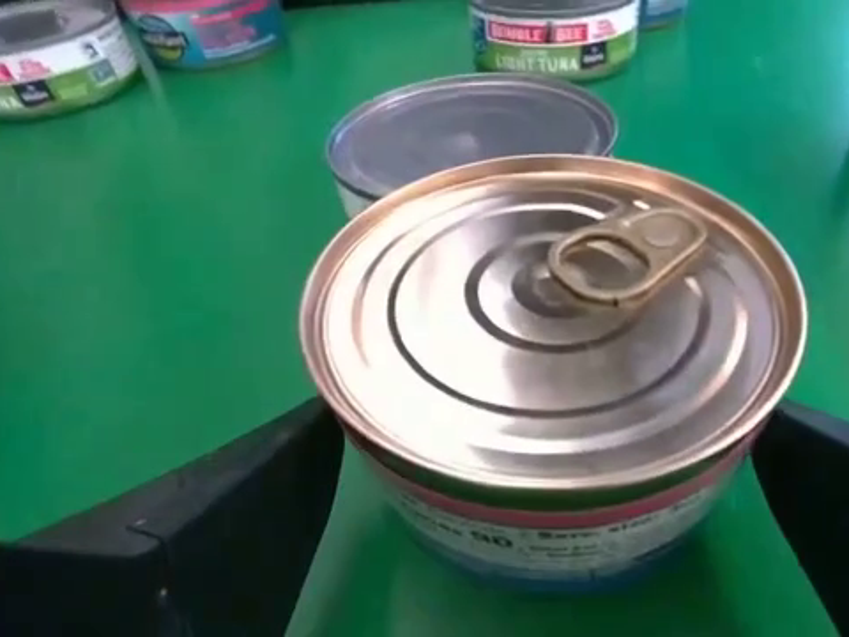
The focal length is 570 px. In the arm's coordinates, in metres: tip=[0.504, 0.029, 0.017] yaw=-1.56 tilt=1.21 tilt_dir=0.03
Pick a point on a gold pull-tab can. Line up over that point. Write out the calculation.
Gold pull-tab can: pixel (552, 337)
Spot straight below the gripper: (546, 418)
Gap right in the image ≈ 0.001 m
Gap up in the image ≈ -0.005 m (as if seen from straight overhead; perspective puts the point's pixel above the landing spot)
Image right, in the arm's axes = (cos(yaw), sin(yaw)) = (cos(-1.56), sin(-1.56)) = (0.011, -1.000)
Image up, in the arm's axes = (-sin(yaw), cos(yaw)) = (1.000, 0.011)
Move = gap right × image right + gap up × image up = 0.001 × (0.011, -1.000) + (-0.005) × (1.000, 0.011) = (-0.005, -0.001) m
New position = tip + move = (0.504, 0.029) + (-0.005, -0.001) = (0.499, 0.028) m
Distance to move = √((-0.005)² + (-0.001)²) = 0.005 m
Lined up before the move (within 0.02 m)? 0.005 < 0.02, so yes
